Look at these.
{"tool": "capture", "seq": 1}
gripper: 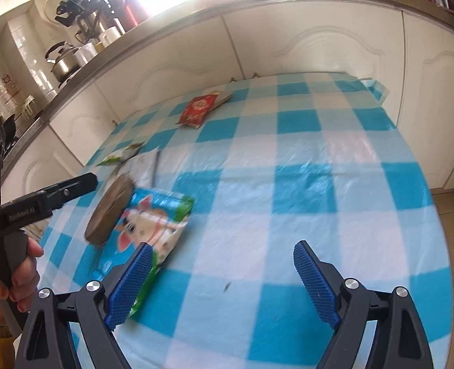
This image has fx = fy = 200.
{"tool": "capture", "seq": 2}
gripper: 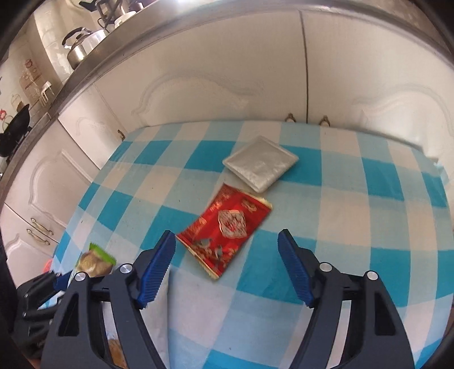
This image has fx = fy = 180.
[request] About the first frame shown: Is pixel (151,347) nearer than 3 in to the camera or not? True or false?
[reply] false
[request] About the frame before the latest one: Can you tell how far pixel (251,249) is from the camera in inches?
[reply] 6 in
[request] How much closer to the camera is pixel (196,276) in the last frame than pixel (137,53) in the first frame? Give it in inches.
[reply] 9 in
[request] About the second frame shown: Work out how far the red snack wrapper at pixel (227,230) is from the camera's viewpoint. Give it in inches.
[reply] 6 in
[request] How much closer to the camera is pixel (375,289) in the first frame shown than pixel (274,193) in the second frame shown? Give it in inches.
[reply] 3 in
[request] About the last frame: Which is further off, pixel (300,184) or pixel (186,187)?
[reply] pixel (186,187)
